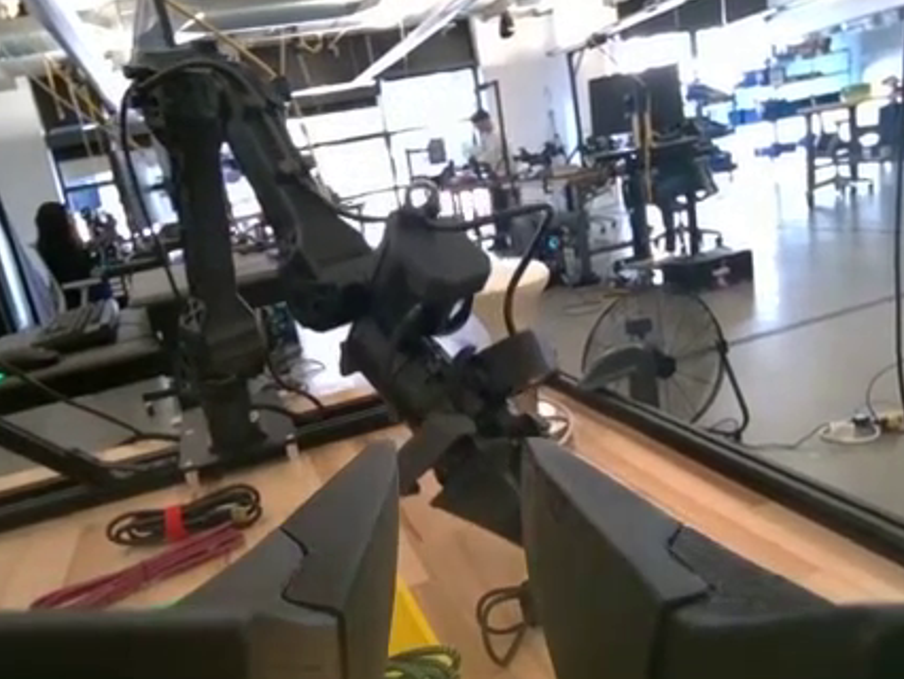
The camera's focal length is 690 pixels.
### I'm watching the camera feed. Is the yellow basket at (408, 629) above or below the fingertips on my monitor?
Below.

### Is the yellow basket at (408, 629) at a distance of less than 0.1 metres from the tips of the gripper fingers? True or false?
False.

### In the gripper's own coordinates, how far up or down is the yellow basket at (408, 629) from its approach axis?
Down 0.211 metres.

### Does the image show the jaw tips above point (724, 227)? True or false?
False.

